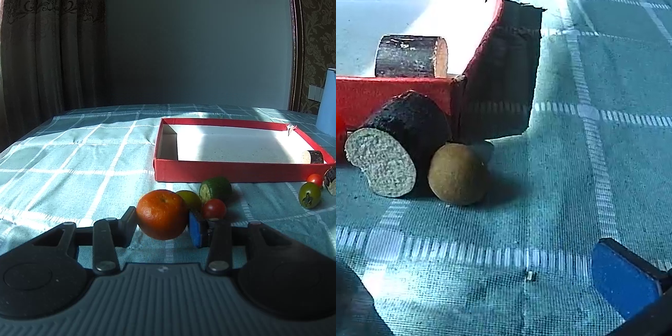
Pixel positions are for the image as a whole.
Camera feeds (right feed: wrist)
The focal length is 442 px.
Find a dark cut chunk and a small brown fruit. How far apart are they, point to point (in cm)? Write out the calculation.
Dark cut chunk: pixel (396, 144), depth ≈ 17.1 cm
Small brown fruit: pixel (458, 182), depth ≈ 17.0 cm
Difference in the image plane ≈ 2.8 cm
Depth difference = 17.1 - 17.0 = 0.1 cm
Total distance = sqrt(difference in the image plane^2 + depth difference^2) = sqrt(2.8^2 + 0.1^2) = 2.8 cm
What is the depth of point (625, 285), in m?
0.104
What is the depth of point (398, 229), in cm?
16.4
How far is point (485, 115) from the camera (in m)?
0.230
